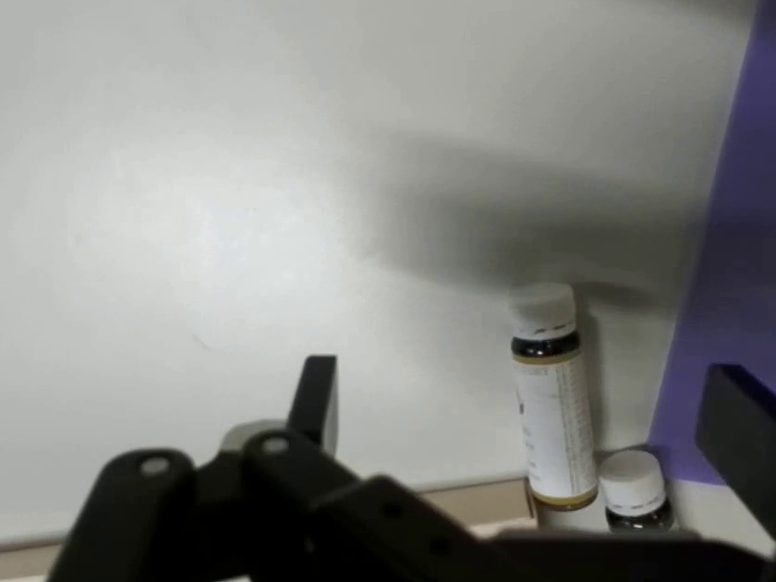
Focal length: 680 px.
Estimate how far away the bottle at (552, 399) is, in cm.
24.1
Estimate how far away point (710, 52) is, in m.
0.214
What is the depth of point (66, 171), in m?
0.244
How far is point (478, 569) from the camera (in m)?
0.080
